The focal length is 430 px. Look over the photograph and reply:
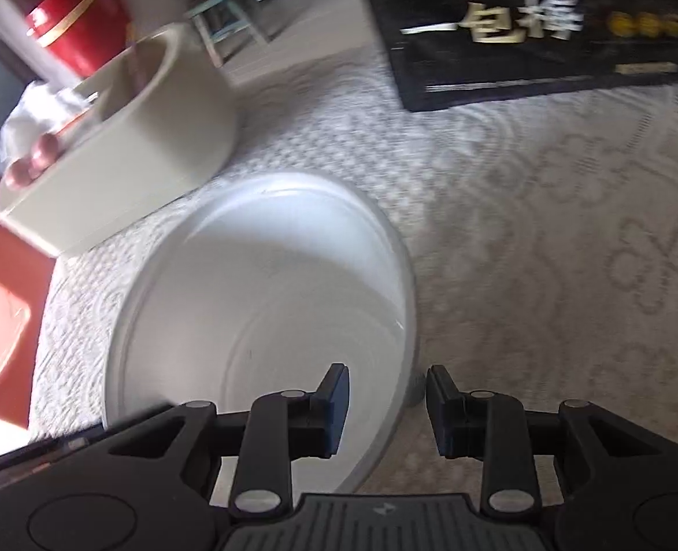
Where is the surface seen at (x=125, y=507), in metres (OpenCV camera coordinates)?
(-0.033, 0.034, 0.052)

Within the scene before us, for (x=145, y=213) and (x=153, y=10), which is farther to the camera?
(x=153, y=10)

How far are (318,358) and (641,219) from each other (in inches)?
7.56

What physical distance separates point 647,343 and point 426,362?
0.118 metres

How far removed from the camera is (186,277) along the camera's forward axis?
0.176 m

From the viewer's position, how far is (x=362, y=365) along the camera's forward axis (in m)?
0.157

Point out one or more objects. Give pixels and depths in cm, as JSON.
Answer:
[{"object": "red tin", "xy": [74, 22], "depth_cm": 84.6}]

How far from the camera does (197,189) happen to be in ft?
1.120

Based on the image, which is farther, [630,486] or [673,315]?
[673,315]

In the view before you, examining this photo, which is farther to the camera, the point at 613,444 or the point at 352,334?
the point at 352,334

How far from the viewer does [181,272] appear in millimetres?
175

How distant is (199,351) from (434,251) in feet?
0.459

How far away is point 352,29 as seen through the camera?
1.009 meters

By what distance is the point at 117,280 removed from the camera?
1.112ft

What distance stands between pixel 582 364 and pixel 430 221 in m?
0.121

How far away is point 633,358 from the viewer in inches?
6.96

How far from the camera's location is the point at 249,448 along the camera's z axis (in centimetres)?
7.2

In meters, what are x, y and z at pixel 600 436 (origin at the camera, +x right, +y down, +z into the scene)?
(0.052, 0.033, 0.072)
